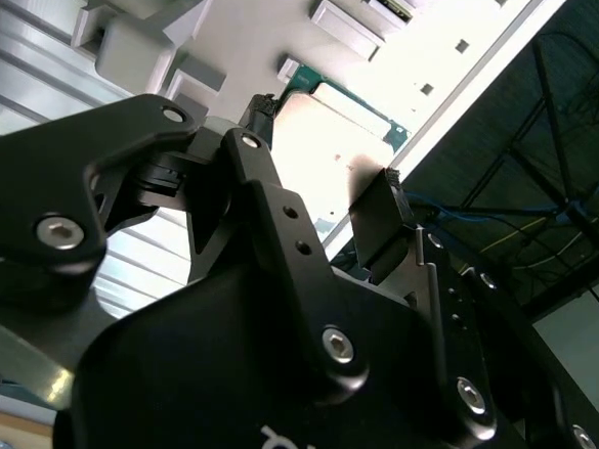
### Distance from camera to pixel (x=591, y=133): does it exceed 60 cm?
Yes.

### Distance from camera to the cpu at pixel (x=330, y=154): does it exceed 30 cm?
No.

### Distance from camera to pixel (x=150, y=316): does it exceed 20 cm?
No.

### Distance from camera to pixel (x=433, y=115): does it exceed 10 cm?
Yes.

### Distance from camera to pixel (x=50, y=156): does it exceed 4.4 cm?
Yes.

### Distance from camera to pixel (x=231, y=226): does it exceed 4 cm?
Yes.

